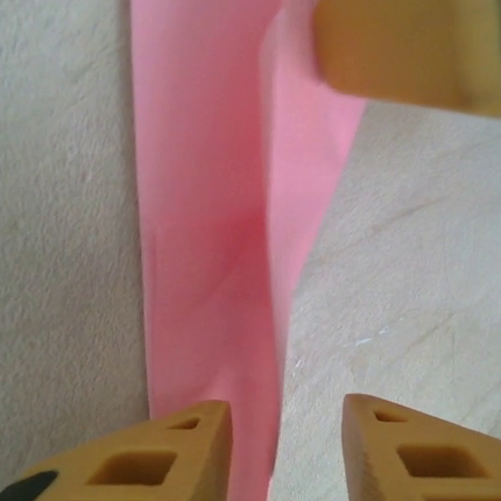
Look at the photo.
What's the left-right and up-down distance between where the gripper is pointing and the narrow pink strip @ x=203, y=206? I need it in cm. Format: JSON Use signs: + is right and up.
=> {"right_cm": -1.8, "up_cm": 3.6}
How far ahead along the tool axis is the narrow pink strip @ x=203, y=206 from the TCP? I need it in cm. Format: JSON
=> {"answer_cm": 2.5}
